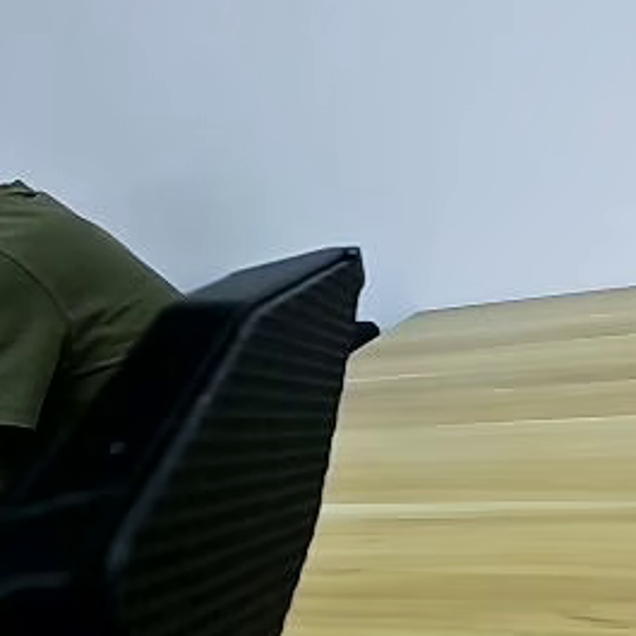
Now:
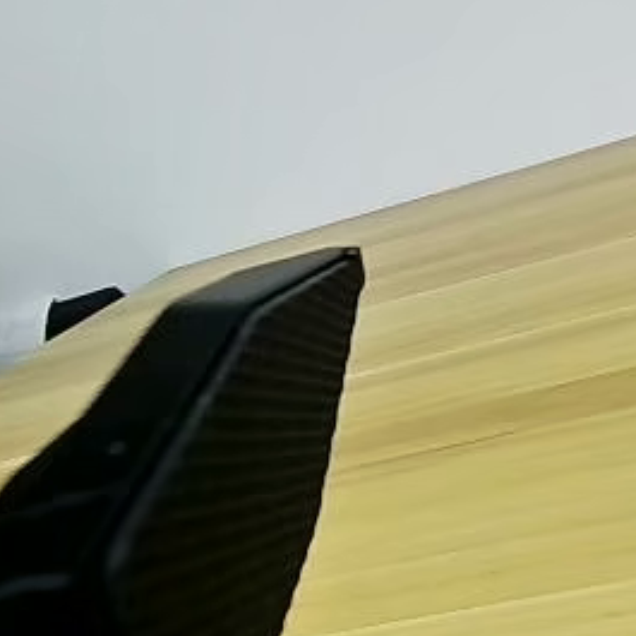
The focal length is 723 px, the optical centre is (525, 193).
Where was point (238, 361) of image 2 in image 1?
on the gripper
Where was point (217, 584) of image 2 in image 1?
on the gripper
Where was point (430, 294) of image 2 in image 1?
out of view
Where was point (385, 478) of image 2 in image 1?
out of view
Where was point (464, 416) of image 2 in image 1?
out of view
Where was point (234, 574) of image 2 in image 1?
on the gripper
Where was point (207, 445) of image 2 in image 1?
on the gripper
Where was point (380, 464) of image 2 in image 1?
out of view
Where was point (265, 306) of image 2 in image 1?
on the gripper
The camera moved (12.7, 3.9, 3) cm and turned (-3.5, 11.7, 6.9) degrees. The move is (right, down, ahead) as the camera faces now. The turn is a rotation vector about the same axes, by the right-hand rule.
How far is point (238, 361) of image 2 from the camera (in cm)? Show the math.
Match in image 1: it moves with the camera, so can't triangulate
Estimated depth ≈ 6.7 cm
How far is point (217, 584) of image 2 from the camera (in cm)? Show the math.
Match in image 1: it moves with the camera, so can't triangulate
Estimated depth ≈ 6.3 cm
